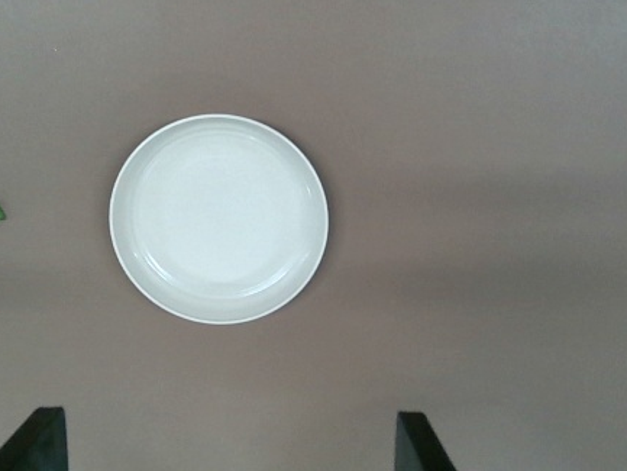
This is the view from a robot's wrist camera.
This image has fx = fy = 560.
what depth is the surface at (x=100, y=145) at
Answer: 499 mm
how far between the surface at (x=209, y=454) and the surface at (x=100, y=145)
Answer: 349 mm
The surface at (x=325, y=102) — depth?
Answer: 502 mm
Given the surface at (x=601, y=370) and the surface at (x=7, y=122), return the one farther from the camera.
Answer: The surface at (x=601, y=370)
Which one is farther, camera-wise: the surface at (x=209, y=454) or the surface at (x=148, y=58)?
Answer: The surface at (x=209, y=454)
Give me the range from the camera to the surface at (x=91, y=300).
Answer: 546 mm
